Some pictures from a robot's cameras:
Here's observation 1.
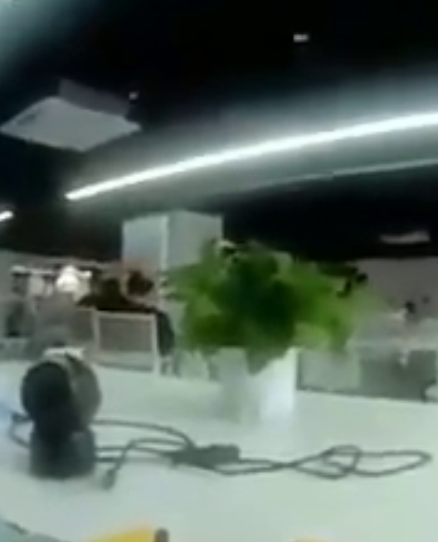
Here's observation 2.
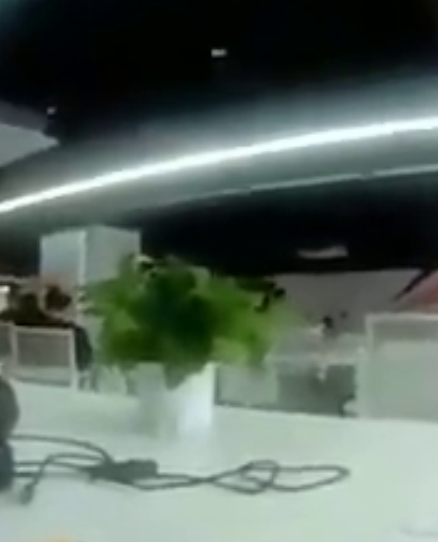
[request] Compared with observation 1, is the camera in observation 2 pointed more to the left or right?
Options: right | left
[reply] right
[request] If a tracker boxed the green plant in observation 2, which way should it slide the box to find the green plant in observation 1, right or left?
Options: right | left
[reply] right
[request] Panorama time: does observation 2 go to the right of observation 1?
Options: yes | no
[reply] yes
